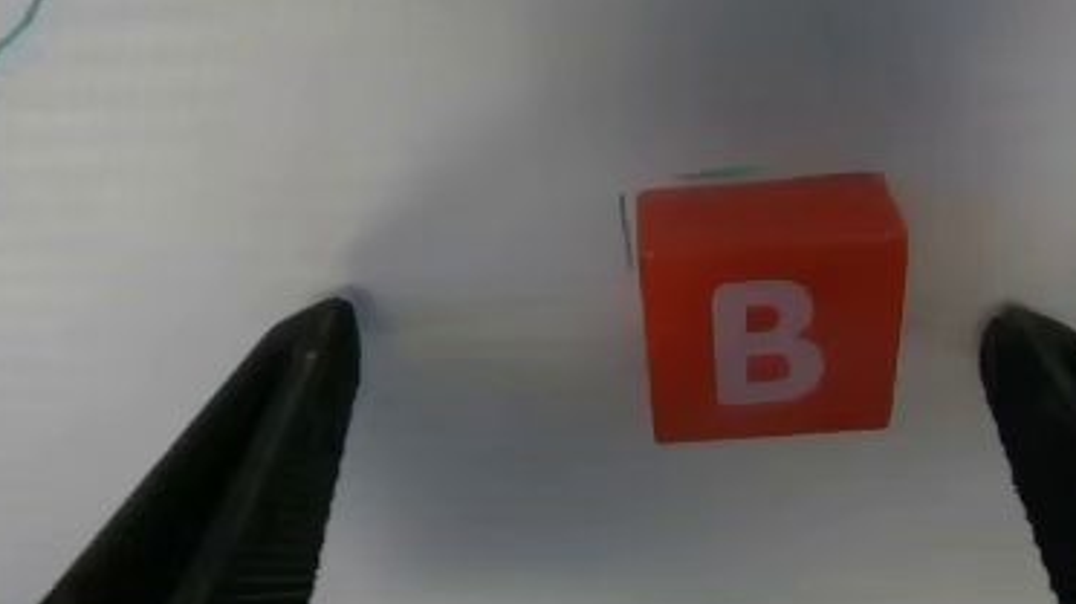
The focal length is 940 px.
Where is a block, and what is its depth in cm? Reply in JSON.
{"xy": [770, 255], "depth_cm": 10.3}
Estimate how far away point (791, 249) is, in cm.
10.3
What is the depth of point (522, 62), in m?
0.108
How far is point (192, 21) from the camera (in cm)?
10.6
